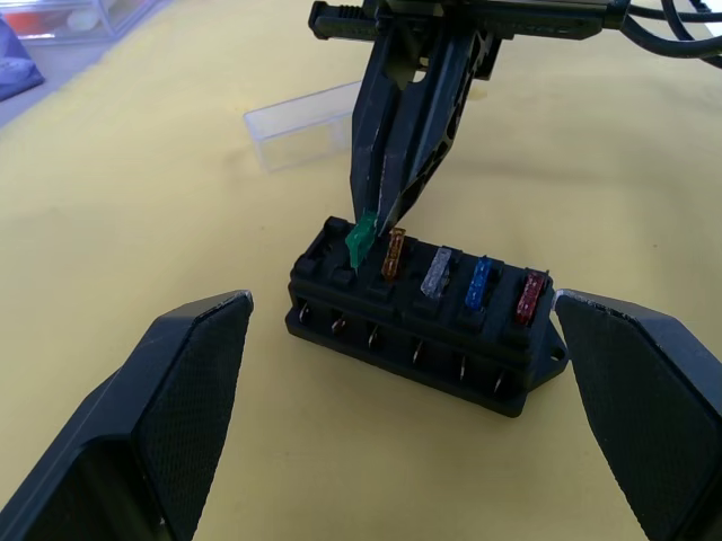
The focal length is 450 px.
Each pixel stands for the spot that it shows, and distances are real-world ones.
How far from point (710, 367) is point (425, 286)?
9.5 centimetres

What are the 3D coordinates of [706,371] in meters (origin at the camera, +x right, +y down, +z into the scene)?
(0.051, 0.016, 0.063)

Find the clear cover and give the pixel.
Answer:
(300, 129)

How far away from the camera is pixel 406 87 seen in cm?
15.3

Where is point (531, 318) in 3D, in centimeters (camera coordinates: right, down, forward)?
(5.7, 1.8, 14.6)

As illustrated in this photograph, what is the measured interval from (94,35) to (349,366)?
1.606 feet

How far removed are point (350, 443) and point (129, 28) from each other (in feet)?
1.694

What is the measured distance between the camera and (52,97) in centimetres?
37.6

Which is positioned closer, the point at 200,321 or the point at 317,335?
the point at 200,321

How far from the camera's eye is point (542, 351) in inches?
6.10

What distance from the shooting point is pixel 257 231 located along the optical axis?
22.7 centimetres

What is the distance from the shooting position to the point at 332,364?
0.175m

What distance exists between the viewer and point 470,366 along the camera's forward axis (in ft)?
0.508

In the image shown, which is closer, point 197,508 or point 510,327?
point 197,508

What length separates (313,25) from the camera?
190 mm

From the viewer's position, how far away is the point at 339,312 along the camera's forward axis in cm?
17.2

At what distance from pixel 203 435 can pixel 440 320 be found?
3.74 inches

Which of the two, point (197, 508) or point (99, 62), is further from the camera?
point (99, 62)
